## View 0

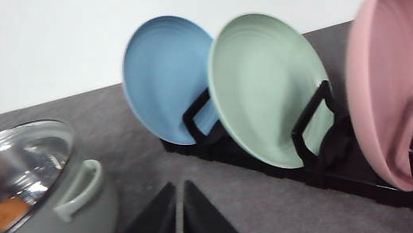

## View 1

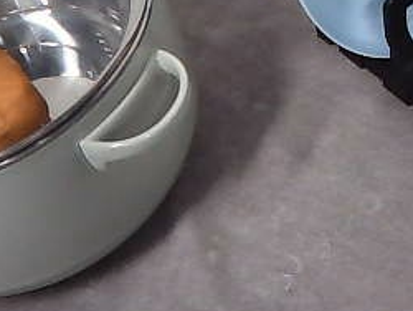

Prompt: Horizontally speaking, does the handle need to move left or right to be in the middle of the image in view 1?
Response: right

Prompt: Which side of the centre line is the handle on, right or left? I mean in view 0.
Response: left

